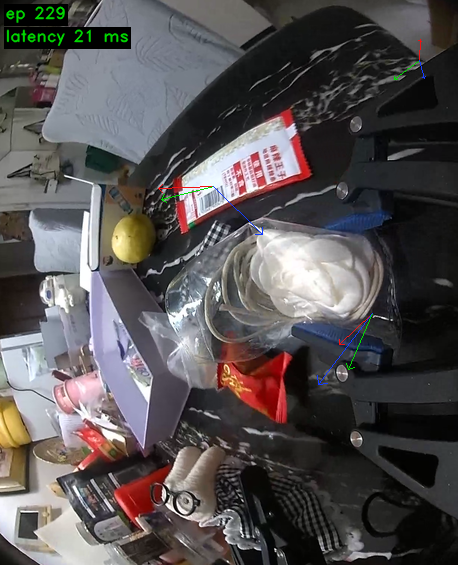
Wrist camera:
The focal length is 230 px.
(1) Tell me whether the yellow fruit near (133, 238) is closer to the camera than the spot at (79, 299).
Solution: Yes
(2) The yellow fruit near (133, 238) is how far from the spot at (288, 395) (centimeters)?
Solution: Around 21 cm.
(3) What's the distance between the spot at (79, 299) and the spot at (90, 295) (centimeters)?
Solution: Looks like 38 cm.
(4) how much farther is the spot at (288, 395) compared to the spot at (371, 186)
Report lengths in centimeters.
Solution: Around 10 cm deeper.
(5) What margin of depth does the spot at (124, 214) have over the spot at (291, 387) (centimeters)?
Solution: Close to 12 cm.
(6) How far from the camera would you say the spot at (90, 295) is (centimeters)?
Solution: The camera is 33 cm from the spot at (90, 295).
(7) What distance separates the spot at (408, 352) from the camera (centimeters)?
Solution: The depth is 10 cm.
